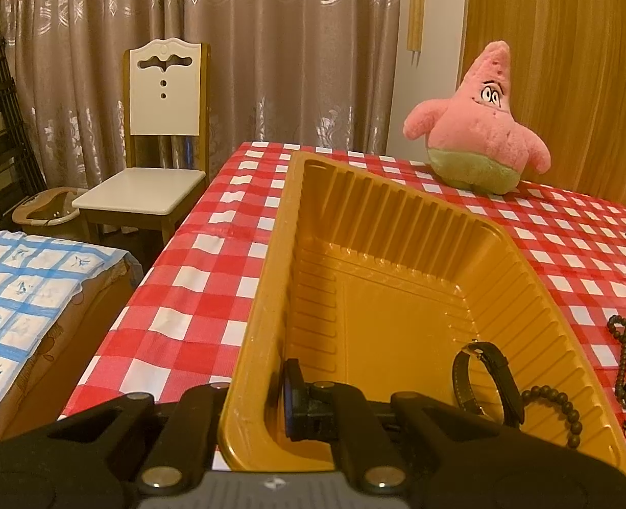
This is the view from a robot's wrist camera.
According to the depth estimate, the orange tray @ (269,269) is 16.3 centimeters from the camera.
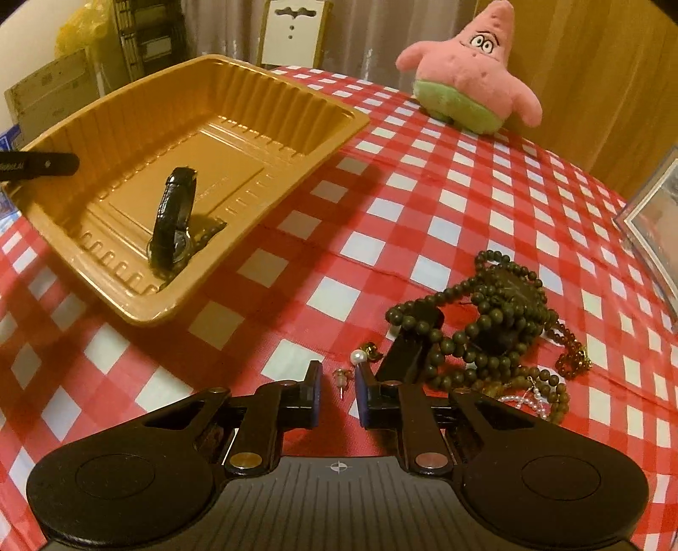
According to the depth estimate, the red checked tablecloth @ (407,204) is 27.8 centimeters from the camera.
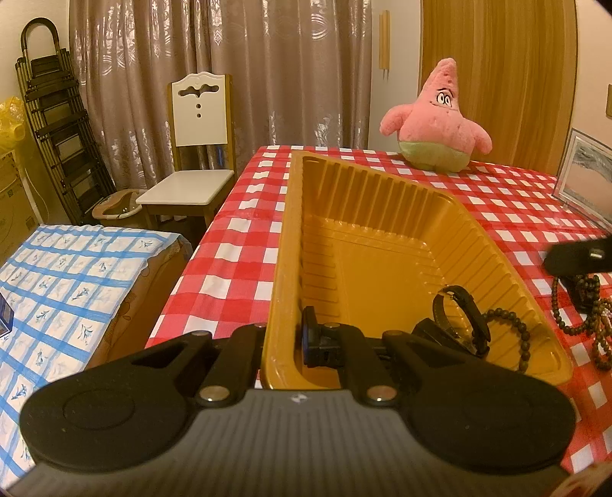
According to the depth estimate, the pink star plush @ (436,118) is 45.9 centimeters from the camera.
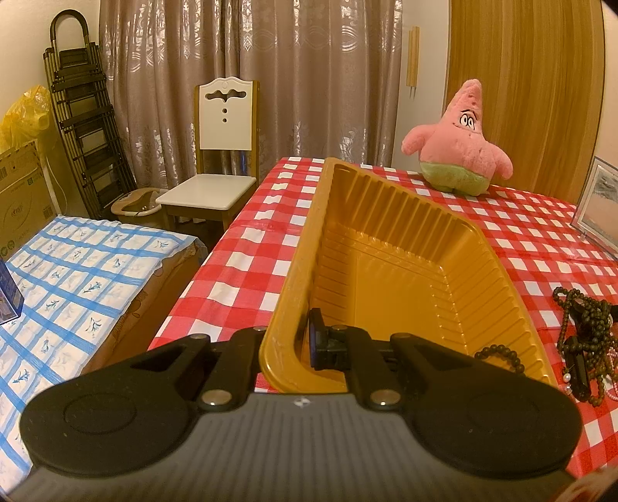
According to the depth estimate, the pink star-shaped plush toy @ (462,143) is 45.4 centimeters from the camera.
